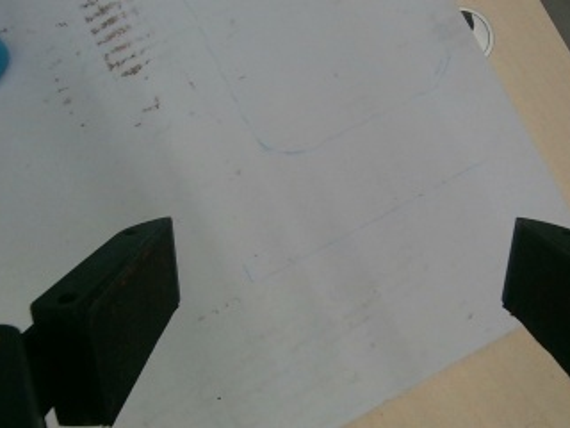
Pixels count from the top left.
Q: Does the camera see the spot at pixel column 129, row 250 from a shorter distance than the spot at pixel column 553, row 384?
A: Yes
Q: Depth to the spot at pixel column 0, row 302, please.
A: 11.4 inches
Q: Depth estimate for the spot at pixel column 504, row 104, please.
A: 12.3 inches
Q: distance from camera to the spot at pixel column 88, row 200?
A: 11.7 inches
Q: Check whether the distance from the camera to the spot at pixel column 143, row 259 exceeds 1 inch.
A: Yes
Q: how far away is the spot at pixel column 569, row 38 from the camera in this shot
A: 41.4 inches
Q: Tell me the distance between the spot at pixel column 129, row 250 and the spot at pixel column 0, row 302.
A: 11.0 inches
